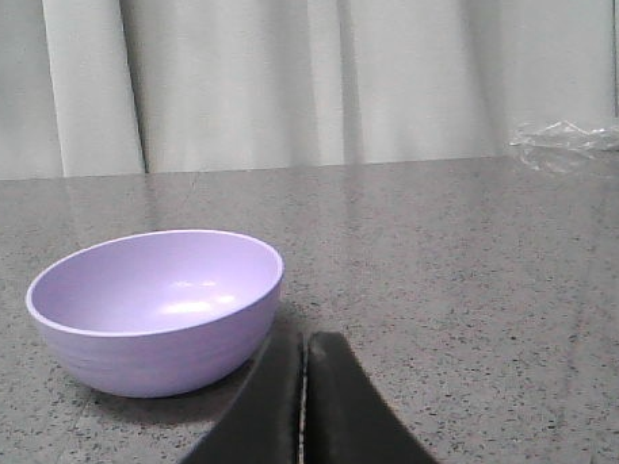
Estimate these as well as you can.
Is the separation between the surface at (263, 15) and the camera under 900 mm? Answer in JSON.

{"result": true}

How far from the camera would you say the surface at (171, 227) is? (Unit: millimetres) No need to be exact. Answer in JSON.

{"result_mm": 606}

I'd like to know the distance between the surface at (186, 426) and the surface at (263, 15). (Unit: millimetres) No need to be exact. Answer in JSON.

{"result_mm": 534}

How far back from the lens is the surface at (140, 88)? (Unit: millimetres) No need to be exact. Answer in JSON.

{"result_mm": 769}

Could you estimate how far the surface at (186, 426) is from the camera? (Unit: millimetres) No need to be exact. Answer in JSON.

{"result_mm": 331}

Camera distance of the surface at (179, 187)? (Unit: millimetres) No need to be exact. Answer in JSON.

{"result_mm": 733}

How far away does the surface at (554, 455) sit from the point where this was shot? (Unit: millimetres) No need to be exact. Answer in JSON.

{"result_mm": 303}

